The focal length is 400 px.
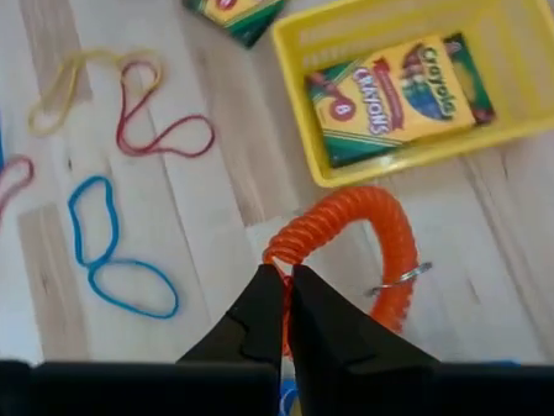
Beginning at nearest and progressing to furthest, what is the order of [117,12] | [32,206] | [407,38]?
[407,38] < [32,206] < [117,12]

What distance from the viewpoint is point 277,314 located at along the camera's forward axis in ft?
0.245

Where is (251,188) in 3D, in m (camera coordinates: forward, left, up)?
(0.297, 0.020, 0.015)

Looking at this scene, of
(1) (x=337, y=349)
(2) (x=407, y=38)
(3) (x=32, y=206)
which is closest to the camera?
(1) (x=337, y=349)

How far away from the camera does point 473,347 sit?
10.45 inches

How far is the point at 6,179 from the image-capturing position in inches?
12.47

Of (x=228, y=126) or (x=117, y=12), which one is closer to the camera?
(x=228, y=126)

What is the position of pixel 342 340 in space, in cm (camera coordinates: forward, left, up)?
(6.6, -1.0, -2.1)

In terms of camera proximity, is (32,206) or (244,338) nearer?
(244,338)

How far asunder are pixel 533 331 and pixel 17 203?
1.270 ft

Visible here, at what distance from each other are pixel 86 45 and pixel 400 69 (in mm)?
256

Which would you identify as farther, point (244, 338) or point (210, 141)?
point (210, 141)

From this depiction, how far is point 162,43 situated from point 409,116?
8.00 inches

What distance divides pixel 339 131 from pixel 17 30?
0.301 m

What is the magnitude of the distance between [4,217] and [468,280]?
0.354 meters

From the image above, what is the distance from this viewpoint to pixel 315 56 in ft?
0.933

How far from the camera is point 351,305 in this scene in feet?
0.263

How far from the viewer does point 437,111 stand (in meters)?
0.279

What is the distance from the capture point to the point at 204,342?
0.208ft

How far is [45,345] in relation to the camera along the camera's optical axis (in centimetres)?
28.9

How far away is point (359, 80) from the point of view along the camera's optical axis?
289mm

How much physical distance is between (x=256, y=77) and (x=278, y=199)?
0.324ft

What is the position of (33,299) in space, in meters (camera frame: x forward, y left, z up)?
(0.297, 0.190, -0.071)
